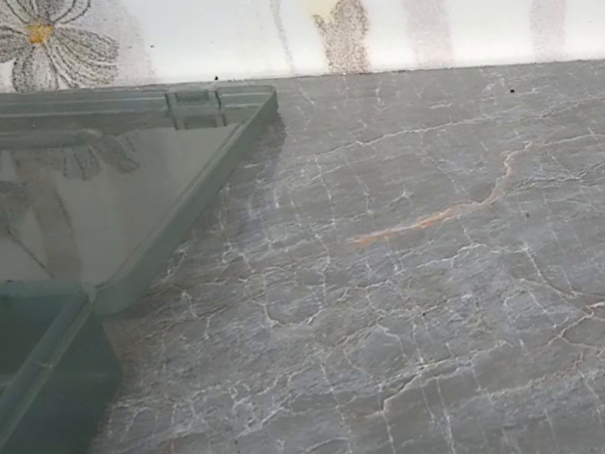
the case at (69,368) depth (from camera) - 26.2cm.
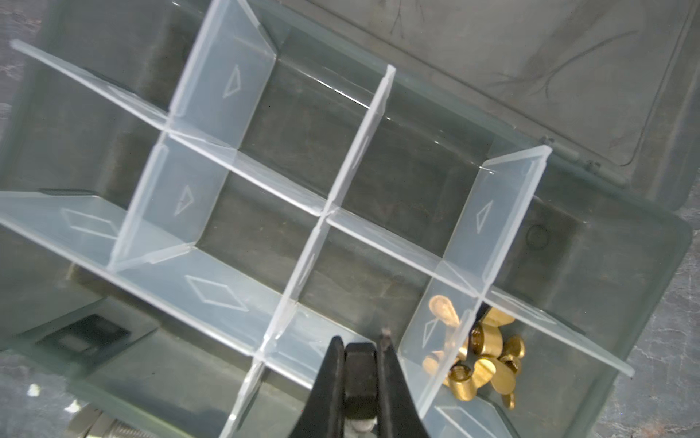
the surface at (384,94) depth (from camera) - 10.6cm.
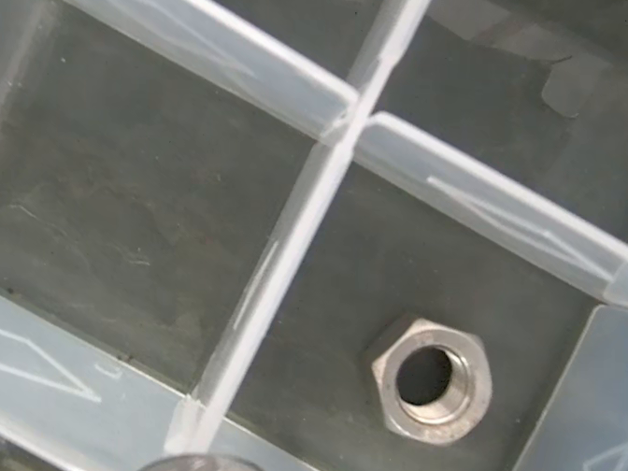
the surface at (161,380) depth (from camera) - 14.5cm.
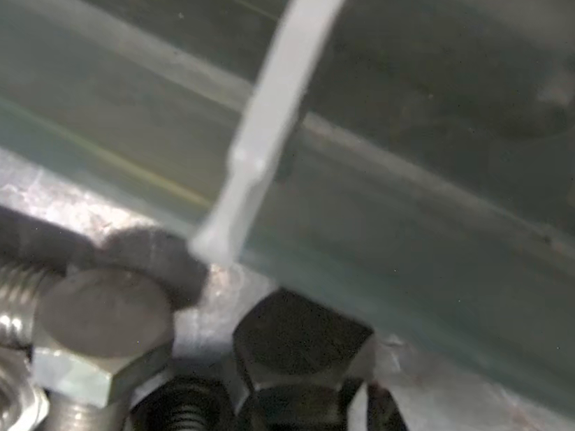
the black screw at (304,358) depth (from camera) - 9.2cm.
